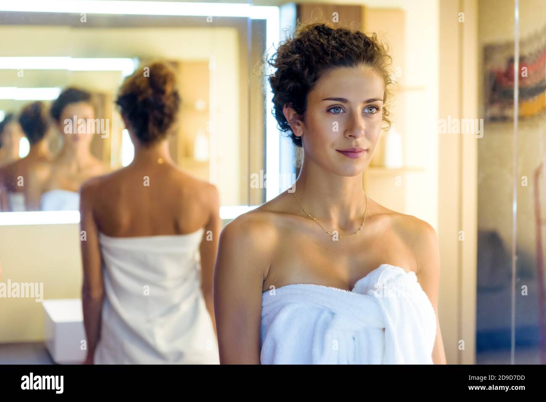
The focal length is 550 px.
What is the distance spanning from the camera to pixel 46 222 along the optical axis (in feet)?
4.24

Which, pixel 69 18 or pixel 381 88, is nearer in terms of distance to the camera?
pixel 381 88

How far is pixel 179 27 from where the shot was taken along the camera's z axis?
1338mm

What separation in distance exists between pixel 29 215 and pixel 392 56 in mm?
946

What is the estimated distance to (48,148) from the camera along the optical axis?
1.29m

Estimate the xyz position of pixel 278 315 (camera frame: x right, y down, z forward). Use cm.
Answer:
(1, 18, 88)

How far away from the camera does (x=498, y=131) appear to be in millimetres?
1414

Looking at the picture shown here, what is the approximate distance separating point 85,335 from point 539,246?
1174 mm

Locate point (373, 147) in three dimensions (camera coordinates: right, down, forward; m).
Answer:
(0.18, -0.10, 0.99)

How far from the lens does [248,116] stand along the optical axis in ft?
4.40

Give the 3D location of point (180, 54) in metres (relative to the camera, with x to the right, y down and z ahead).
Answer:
(-0.22, -0.35, 1.34)

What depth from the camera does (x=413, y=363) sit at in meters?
0.93

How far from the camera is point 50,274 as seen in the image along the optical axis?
1.30 metres

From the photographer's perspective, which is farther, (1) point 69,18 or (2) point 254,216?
(1) point 69,18

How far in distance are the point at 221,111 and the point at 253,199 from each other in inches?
9.1

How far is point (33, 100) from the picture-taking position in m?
1.29

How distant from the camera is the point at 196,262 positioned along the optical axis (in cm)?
134

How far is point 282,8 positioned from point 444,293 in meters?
0.82

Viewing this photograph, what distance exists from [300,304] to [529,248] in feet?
2.76

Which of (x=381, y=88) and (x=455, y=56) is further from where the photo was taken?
(x=455, y=56)

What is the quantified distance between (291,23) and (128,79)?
41cm
